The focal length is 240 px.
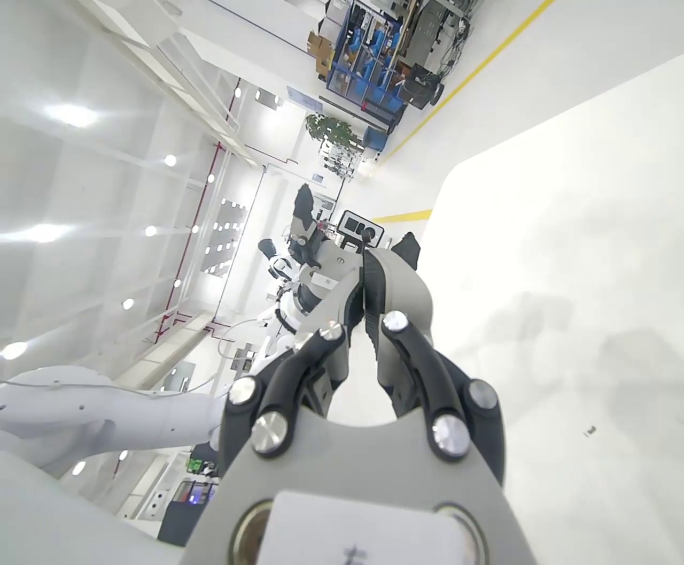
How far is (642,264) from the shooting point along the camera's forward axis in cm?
21.7

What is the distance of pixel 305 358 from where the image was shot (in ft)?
0.252

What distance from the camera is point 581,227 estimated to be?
0.278 m

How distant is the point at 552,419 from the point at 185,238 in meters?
7.824

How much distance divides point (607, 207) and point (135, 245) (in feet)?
21.733

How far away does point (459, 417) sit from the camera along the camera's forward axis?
61 mm

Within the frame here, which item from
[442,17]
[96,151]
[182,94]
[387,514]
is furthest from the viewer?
[182,94]

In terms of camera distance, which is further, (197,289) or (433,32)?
(197,289)

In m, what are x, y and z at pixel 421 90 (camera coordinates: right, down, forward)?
(0.767, -2.270, 3.100)

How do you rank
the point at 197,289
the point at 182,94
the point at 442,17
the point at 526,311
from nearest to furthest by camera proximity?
the point at 526,311
the point at 442,17
the point at 182,94
the point at 197,289

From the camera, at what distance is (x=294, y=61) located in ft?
13.027

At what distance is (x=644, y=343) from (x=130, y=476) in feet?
23.616

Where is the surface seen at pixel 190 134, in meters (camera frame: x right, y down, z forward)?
(-3.973, -3.004, 5.498)

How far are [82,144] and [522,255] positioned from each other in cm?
562.8

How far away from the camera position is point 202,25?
3669 millimetres

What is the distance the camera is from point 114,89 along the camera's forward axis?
3.717 metres

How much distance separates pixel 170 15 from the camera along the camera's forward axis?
11.555 ft

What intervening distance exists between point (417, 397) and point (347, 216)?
300mm

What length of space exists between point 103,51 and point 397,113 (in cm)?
455.1

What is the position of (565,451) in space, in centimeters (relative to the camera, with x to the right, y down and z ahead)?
(18.7, 17.2, 22.0)

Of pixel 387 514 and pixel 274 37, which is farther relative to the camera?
pixel 274 37

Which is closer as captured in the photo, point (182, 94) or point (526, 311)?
point (526, 311)

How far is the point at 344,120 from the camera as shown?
4.831 m
